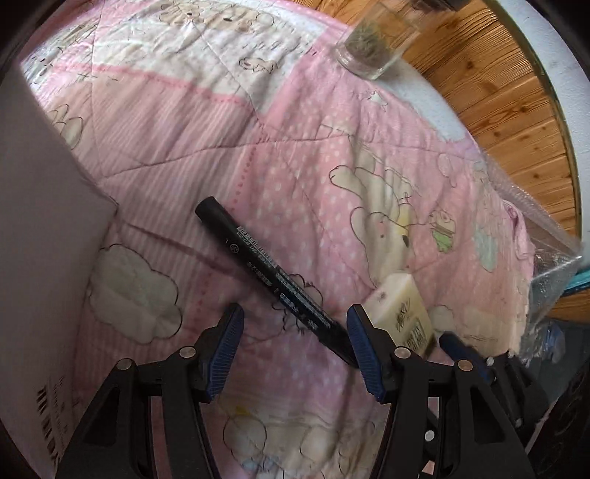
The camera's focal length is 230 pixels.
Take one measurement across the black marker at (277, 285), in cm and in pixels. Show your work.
Physical size ~ 1.3 cm
Edge pixels: (271, 292), (288, 275)
Size in pixels = sqrt((288 - 271)**2 + (292 - 275)**2) = 24 px
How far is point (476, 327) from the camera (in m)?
0.21
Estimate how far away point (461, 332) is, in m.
0.20
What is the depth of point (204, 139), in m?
0.12
